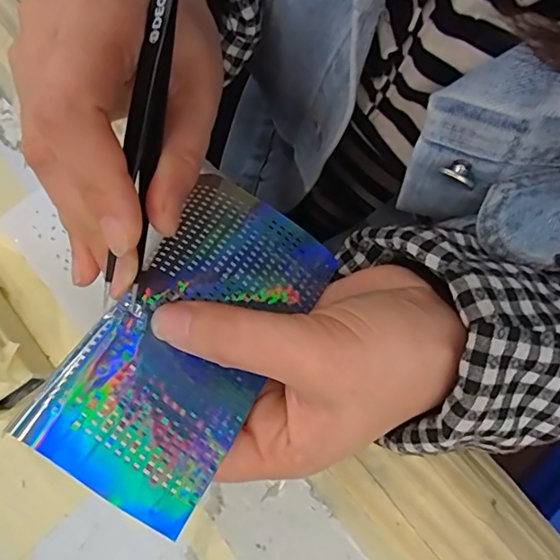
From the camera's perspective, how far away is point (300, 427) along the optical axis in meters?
0.19

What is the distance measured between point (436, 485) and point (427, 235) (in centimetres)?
12.9

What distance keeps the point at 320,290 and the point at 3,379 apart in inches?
5.68

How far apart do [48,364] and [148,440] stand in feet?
0.38

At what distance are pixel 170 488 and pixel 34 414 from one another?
0.165ft

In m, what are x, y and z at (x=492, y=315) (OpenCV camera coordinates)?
(0.067, 0.011, 0.171)

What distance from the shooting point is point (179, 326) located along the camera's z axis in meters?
0.17

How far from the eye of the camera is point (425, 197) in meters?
0.24

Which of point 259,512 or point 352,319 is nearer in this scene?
point 352,319

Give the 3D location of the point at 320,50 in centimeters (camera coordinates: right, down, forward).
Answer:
(2.0, -11.2, 26.0)

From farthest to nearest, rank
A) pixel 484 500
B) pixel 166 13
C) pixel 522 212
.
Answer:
1. pixel 484 500
2. pixel 522 212
3. pixel 166 13

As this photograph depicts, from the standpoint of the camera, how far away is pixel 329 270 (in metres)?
0.22

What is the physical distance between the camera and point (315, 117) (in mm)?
294

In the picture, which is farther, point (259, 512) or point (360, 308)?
point (259, 512)

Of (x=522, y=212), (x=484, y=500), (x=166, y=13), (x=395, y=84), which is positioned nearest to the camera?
(x=166, y=13)

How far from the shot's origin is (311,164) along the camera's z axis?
1.057ft

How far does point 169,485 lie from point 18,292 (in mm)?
152

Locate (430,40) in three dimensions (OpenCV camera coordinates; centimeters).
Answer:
(5.6, -9.0, 20.1)

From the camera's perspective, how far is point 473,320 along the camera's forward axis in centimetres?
17.2

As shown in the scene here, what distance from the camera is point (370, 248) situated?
222 millimetres

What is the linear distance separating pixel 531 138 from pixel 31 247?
239 mm

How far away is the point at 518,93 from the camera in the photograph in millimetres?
174

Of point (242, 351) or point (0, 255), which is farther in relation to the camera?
point (0, 255)
